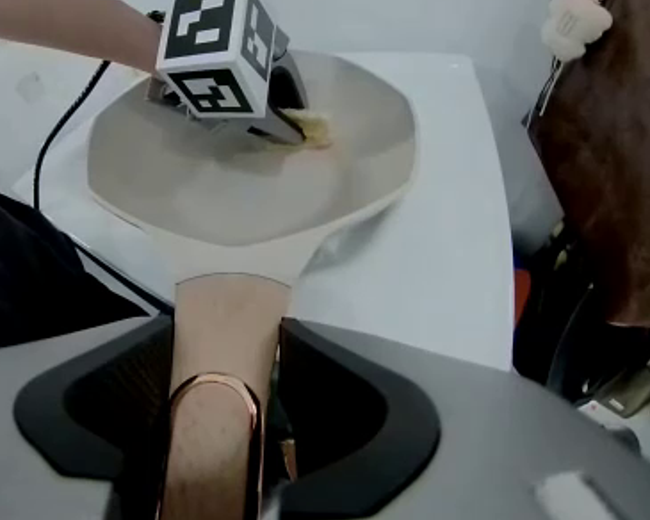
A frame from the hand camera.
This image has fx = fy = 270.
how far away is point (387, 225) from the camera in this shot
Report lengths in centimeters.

21.9 cm from the camera.

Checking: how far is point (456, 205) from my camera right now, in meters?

Depth: 0.221 m.

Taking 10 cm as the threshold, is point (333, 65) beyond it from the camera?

Yes.

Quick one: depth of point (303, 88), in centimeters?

Looks like 26.8 cm.

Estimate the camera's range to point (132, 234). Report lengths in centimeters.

Point (132, 234) sits about 22.5 cm away.

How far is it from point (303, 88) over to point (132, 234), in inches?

roughly 9.9 in

